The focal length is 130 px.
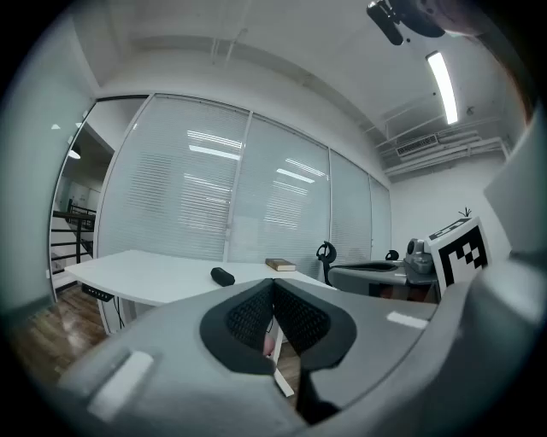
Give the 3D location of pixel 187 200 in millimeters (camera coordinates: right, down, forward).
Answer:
(-667, -131, 877)

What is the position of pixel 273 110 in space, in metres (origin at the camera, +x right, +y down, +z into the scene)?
(-0.018, -1.308, 1.313)

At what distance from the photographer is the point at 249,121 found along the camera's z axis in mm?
1146

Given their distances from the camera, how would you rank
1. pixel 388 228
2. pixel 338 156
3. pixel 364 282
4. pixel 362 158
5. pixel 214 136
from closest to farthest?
pixel 364 282, pixel 214 136, pixel 338 156, pixel 362 158, pixel 388 228

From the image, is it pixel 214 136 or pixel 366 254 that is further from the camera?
pixel 366 254

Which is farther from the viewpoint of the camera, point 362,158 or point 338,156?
point 362,158

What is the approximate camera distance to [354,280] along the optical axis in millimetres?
127

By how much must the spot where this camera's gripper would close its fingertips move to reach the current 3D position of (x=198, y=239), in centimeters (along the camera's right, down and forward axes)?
(-58.2, 11.6, 77.9)

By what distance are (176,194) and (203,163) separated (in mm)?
334

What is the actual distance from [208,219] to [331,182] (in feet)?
4.834

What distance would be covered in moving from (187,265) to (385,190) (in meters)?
3.771

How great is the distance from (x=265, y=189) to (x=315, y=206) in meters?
0.615

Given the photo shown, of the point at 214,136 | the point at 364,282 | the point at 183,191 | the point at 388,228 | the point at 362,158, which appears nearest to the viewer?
the point at 364,282

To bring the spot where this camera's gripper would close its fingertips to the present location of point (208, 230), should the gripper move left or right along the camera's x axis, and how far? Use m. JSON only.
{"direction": "left", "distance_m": 0.519}

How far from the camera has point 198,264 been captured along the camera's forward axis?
0.754 metres

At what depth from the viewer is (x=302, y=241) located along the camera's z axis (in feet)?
4.219

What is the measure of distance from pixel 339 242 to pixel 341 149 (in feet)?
4.783

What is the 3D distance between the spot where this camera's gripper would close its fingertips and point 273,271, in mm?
820

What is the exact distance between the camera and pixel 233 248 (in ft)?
3.251

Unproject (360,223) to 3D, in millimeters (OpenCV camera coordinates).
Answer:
(1328, 94, 1787)

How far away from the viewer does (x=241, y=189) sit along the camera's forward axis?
42.00 inches

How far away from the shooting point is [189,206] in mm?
880

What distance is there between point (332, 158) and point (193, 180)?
1739 mm

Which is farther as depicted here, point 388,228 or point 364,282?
point 388,228

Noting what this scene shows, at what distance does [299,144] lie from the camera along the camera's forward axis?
55.44 inches

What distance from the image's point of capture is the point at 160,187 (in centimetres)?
78.4

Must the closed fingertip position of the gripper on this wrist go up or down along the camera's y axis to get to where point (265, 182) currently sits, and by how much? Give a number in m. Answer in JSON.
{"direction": "up", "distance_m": 0.378}
